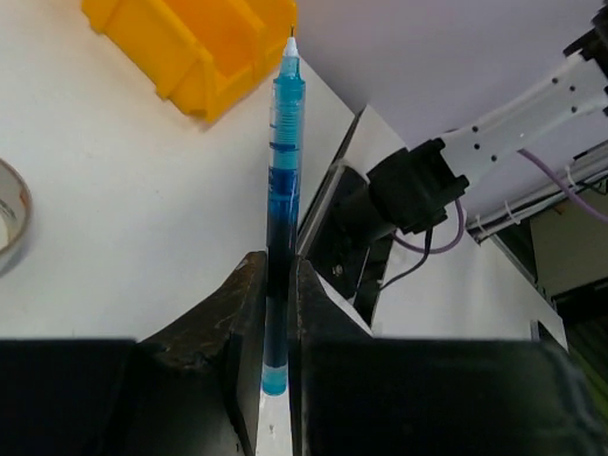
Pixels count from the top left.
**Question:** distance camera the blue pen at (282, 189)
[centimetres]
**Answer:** Approximately 13.3 cm.

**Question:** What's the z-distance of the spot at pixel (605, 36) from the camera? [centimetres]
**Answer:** Approximately 28.9 cm.

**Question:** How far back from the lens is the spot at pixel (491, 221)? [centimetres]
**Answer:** Approximately 81.0 cm.

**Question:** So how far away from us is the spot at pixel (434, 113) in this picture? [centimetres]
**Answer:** Approximately 75.0 cm.

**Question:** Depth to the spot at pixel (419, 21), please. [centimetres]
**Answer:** Approximately 66.8 cm.

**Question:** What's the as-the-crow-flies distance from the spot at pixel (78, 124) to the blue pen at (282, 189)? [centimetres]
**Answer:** Approximately 32.1 cm.

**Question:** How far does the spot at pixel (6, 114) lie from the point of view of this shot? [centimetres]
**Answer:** Approximately 34.3 cm.

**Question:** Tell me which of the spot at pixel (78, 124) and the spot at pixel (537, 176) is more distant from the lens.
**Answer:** The spot at pixel (537, 176).

